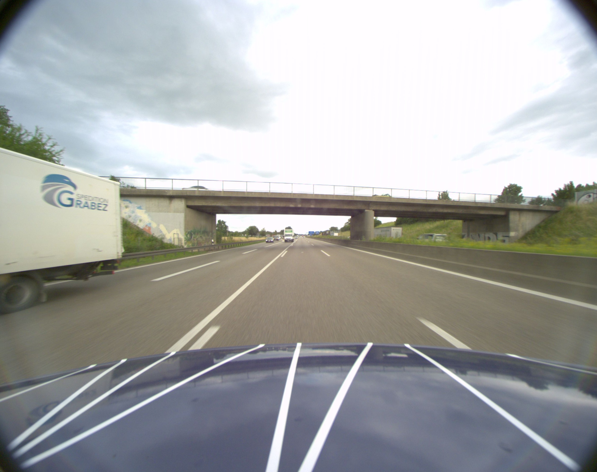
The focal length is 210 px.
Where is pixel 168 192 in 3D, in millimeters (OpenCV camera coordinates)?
(-13305, -4655, 21184)

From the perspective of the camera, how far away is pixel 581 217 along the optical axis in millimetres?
25262

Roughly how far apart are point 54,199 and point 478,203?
37.7m

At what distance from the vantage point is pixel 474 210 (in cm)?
2932

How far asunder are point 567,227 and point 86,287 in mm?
44489

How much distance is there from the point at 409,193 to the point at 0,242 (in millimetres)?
30104

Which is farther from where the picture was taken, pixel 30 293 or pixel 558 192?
pixel 558 192

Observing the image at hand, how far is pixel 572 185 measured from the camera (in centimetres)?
4522

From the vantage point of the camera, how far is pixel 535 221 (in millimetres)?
30678

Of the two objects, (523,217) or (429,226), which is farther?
(429,226)

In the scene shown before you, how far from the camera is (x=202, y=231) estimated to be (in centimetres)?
2617

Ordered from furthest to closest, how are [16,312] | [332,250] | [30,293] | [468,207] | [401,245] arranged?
[468,207] > [332,250] > [401,245] > [30,293] > [16,312]

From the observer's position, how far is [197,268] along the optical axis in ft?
37.6

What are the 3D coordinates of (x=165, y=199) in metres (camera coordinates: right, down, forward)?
(-14.06, -4.04, 21.88)

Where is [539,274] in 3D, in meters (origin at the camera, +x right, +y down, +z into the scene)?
(6.50, 0.99, 5.68)

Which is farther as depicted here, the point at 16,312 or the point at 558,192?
the point at 558,192

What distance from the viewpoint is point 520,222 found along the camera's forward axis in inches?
1188

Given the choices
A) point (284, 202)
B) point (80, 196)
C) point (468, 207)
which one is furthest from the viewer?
point (468, 207)

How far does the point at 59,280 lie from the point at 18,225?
220cm

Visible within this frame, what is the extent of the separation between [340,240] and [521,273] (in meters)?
28.0

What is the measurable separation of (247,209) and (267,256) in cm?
1105

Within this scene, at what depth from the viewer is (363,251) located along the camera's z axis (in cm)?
1982

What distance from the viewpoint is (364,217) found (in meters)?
26.6
